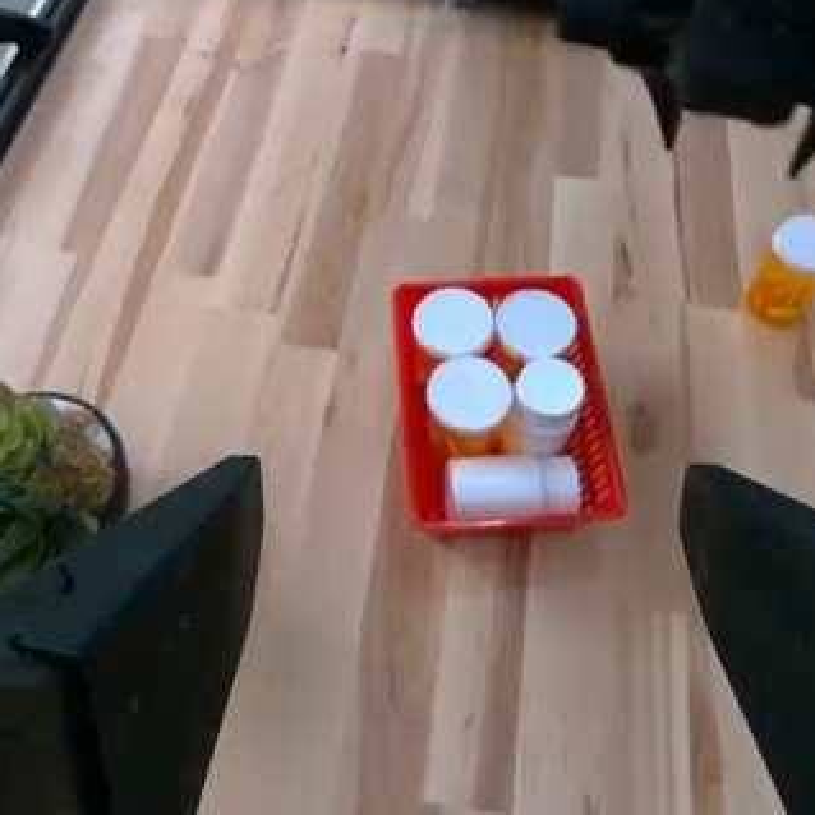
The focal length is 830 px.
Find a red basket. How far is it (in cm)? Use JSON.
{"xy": [594, 453], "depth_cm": 45.8}
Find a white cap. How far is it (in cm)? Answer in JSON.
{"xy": [808, 238], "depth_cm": 51.1}
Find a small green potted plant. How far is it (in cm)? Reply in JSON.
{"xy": [26, 473], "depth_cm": 39.1}
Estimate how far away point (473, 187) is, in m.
0.61
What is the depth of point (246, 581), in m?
0.10
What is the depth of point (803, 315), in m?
0.56
